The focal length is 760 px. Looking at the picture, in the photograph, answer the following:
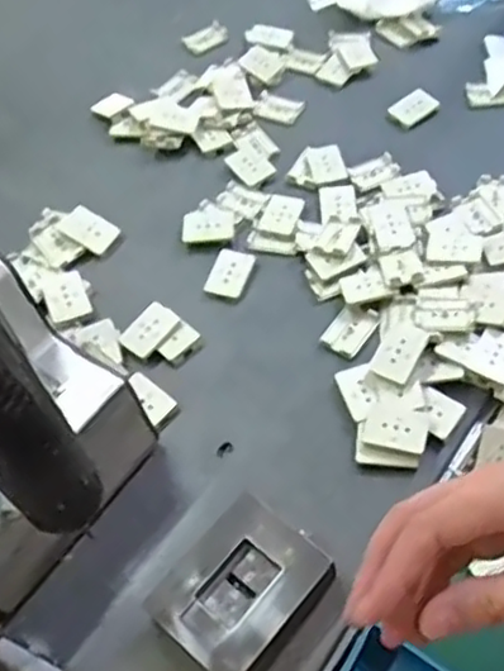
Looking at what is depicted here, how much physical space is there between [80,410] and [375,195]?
0.275 m

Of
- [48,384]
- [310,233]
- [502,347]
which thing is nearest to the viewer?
[48,384]

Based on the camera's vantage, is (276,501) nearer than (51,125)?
Yes

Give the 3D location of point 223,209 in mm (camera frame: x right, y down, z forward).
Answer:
(-21, -95, 575)

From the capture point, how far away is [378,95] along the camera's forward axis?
62.6cm

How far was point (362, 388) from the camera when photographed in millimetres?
472

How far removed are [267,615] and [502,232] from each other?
11.91 inches

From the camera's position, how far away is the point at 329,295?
1.700 feet

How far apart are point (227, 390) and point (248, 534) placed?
106mm

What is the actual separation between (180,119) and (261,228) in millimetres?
128

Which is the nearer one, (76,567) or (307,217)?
(76,567)

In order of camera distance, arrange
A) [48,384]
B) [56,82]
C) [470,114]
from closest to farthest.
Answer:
[48,384] → [470,114] → [56,82]

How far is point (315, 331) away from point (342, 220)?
0.092m

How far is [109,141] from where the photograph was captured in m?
0.639

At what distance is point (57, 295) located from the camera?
54.1 centimetres

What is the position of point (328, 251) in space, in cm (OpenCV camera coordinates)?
(5.4, -5.9, 52.7)

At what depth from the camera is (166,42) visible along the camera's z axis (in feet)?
2.297

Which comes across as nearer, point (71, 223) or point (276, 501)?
point (276, 501)

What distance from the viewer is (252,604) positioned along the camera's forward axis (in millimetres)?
401

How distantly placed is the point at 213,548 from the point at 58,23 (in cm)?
53.8

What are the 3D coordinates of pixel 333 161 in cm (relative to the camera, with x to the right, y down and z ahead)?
(6.3, -13.5, 58.0)

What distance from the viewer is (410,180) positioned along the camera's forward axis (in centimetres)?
56.0

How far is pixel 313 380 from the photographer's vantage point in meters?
0.484
